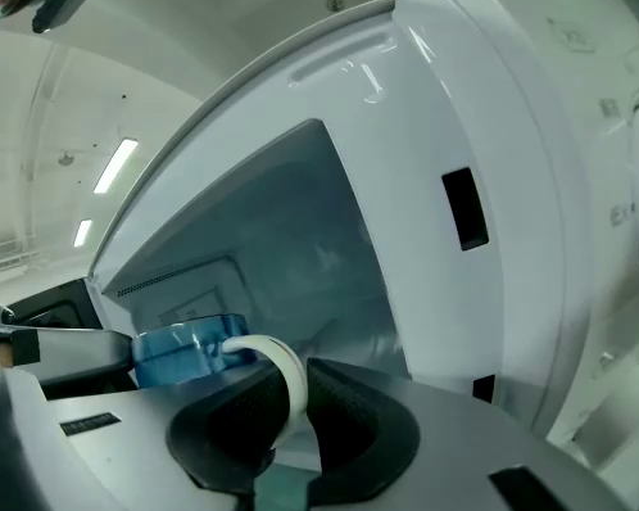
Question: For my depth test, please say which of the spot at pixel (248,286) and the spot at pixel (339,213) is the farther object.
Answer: The spot at pixel (248,286)

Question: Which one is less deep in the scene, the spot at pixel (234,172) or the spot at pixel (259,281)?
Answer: The spot at pixel (234,172)

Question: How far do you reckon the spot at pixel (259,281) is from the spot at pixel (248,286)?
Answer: Approx. 29 millimeters

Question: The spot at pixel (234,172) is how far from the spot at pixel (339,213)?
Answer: Approx. 252 millimeters

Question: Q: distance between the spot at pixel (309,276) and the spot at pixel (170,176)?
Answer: Approx. 303 millimeters

